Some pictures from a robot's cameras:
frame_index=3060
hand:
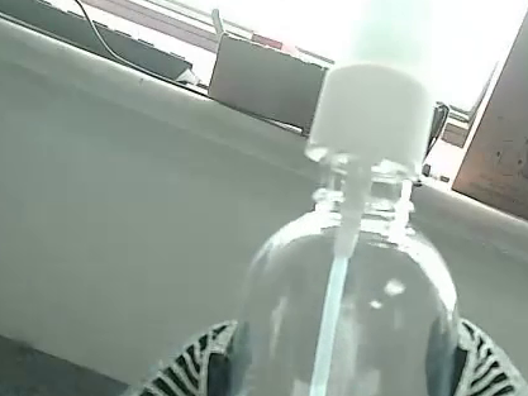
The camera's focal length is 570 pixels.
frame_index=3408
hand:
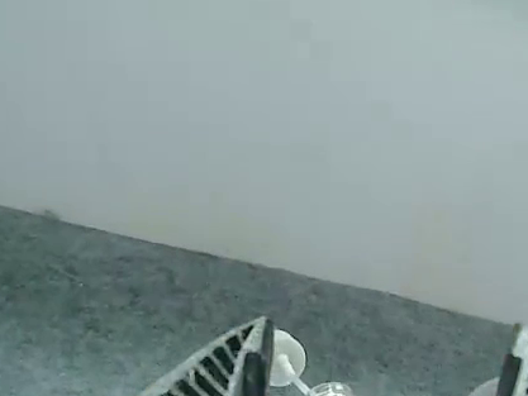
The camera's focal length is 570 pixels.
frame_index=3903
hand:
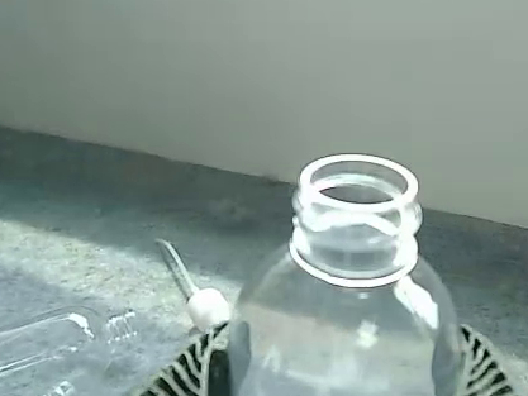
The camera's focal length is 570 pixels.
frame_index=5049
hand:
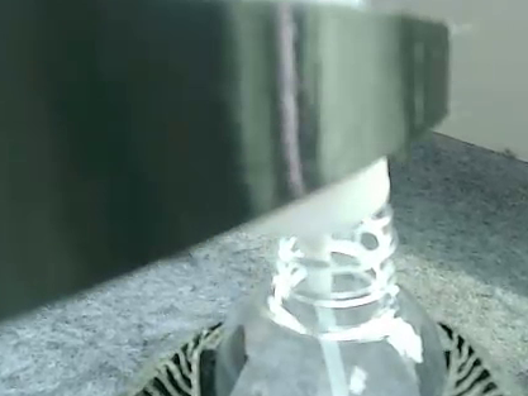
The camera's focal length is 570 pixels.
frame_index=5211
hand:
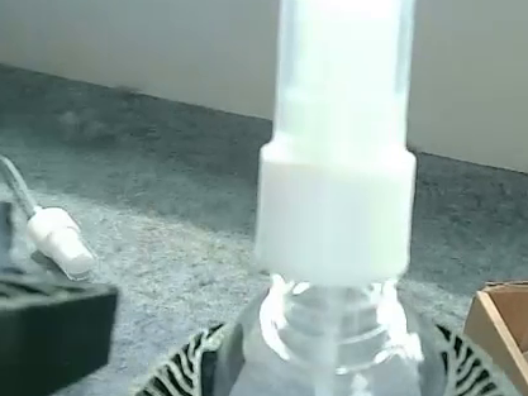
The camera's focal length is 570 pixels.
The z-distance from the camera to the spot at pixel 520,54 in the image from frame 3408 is 13.4 inches.
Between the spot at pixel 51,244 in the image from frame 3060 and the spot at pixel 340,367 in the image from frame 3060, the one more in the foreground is the spot at pixel 340,367 in the image from frame 3060.
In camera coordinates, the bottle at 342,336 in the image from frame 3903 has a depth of 3.8 inches.
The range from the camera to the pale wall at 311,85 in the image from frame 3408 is 13.3 inches.
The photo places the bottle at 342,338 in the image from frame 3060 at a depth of 4.6 inches.
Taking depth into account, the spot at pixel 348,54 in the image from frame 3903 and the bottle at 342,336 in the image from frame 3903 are 15.6 inches apart.
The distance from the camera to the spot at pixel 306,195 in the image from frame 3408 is 14.4 inches.
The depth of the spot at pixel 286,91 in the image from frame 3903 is 19.9 inches.
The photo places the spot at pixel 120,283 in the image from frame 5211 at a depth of 12.4 inches.
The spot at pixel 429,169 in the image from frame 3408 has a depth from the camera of 14.4 inches.
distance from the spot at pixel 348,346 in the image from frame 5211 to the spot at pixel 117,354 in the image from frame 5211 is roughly 8.4 inches
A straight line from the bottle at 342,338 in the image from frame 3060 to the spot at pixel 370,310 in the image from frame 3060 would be 0.3 inches long.
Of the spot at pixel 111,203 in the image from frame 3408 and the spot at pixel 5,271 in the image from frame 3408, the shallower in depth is the spot at pixel 5,271 in the image from frame 3408.
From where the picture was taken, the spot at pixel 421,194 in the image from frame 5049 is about 15.3 inches away.
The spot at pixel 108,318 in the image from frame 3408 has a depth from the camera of 11.3 inches.
